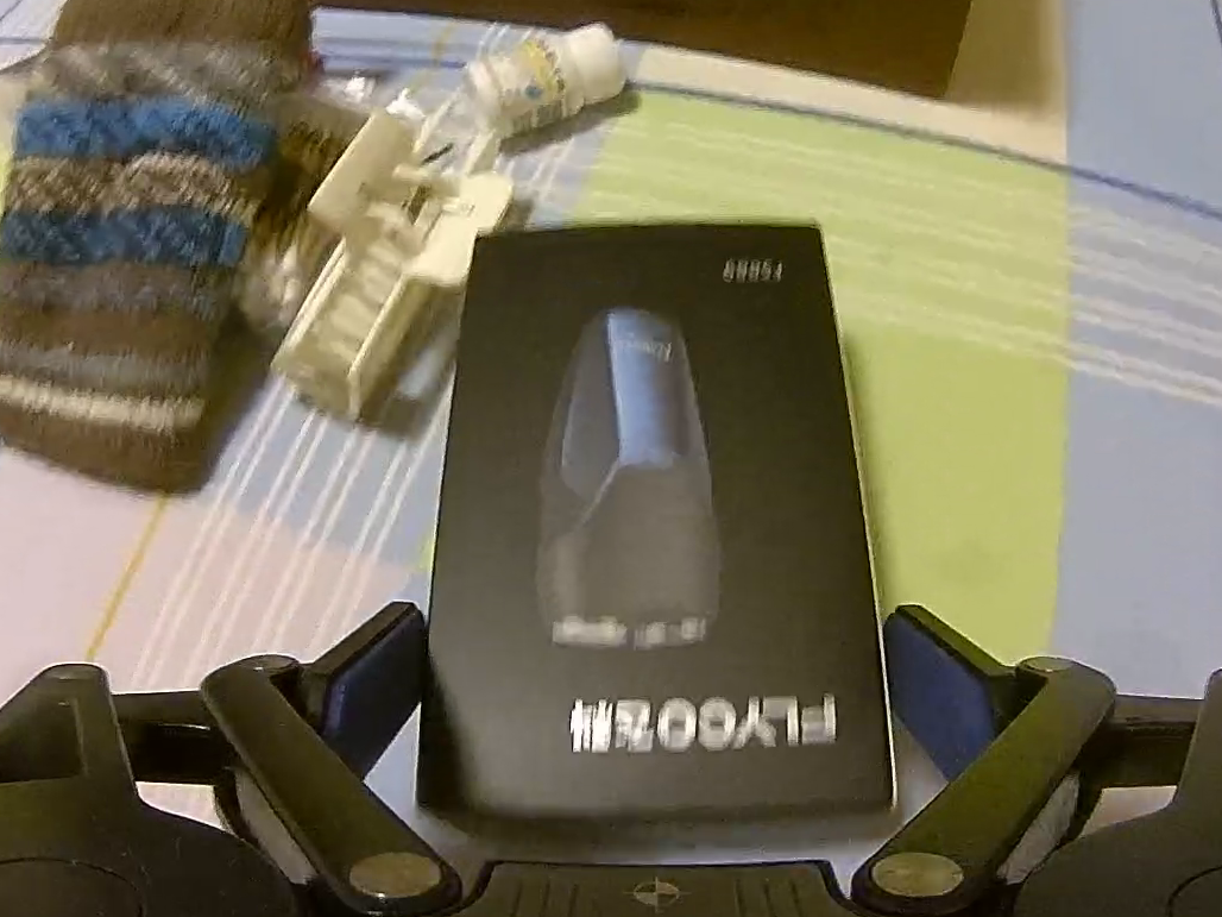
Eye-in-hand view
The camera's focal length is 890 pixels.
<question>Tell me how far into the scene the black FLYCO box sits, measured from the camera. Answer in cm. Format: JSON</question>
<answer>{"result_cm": 13.0}</answer>
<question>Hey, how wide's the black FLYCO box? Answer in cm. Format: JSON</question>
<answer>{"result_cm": 6.8}</answer>
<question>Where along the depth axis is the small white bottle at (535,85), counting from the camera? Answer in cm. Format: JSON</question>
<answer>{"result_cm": 26.0}</answer>
